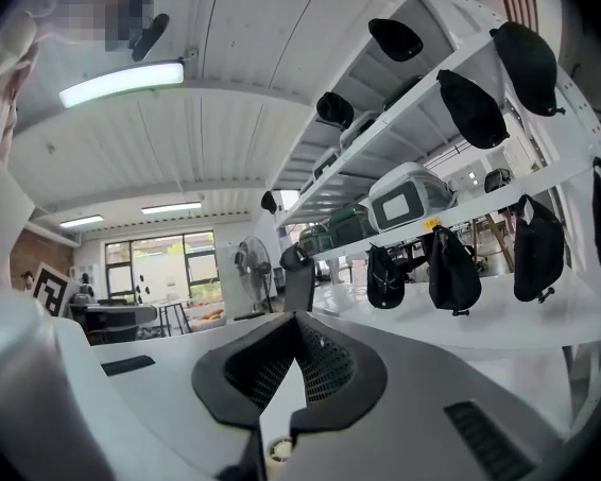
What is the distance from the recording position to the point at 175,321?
281.4 cm

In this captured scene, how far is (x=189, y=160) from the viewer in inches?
84.10

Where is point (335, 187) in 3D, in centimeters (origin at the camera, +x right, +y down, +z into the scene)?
(23.5, -35.9, 105.0)

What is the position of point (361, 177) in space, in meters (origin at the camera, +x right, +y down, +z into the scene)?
(0.399, -0.405, 0.975)

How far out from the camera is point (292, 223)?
1.672m

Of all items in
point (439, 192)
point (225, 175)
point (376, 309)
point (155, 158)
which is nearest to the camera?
point (439, 192)

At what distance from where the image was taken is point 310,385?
81 mm

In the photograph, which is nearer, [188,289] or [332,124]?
[332,124]

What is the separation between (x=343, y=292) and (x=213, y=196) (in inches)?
140.98

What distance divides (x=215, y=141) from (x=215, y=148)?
140 mm

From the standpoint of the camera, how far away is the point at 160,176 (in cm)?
219.3

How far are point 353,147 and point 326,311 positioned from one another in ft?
3.237

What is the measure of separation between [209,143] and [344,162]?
225.7 cm

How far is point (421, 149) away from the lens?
753 millimetres

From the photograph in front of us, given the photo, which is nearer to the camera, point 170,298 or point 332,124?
point 332,124

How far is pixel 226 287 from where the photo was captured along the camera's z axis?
3.908 metres

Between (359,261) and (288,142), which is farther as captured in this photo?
(359,261)

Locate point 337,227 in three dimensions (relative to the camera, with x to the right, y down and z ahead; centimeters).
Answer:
(23.5, -8.1, 101.9)

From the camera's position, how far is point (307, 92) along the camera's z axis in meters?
1.547

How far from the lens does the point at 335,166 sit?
77.5 cm

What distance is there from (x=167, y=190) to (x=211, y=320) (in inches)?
109.10

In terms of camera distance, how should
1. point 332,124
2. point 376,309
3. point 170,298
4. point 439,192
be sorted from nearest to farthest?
point 439,192, point 376,309, point 332,124, point 170,298

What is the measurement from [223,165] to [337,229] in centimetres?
253.7
